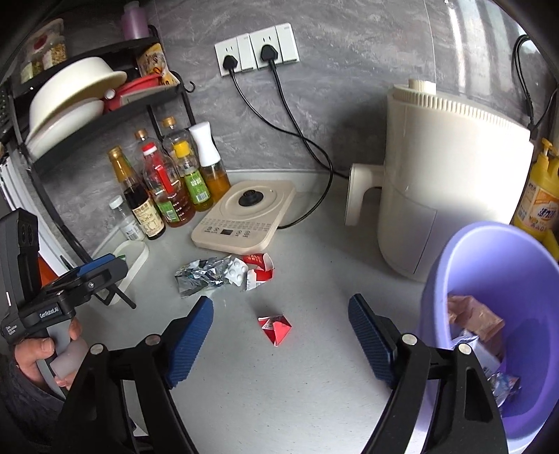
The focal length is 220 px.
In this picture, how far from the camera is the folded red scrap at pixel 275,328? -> about 24.4 cm
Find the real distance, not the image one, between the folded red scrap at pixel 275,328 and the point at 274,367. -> about 5.2 cm
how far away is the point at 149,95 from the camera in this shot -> about 30.6 cm
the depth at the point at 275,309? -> about 29.3 cm
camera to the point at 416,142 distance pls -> about 16.6 cm
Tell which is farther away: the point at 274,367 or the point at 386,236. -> the point at 386,236
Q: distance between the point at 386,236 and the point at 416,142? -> about 15.2 cm
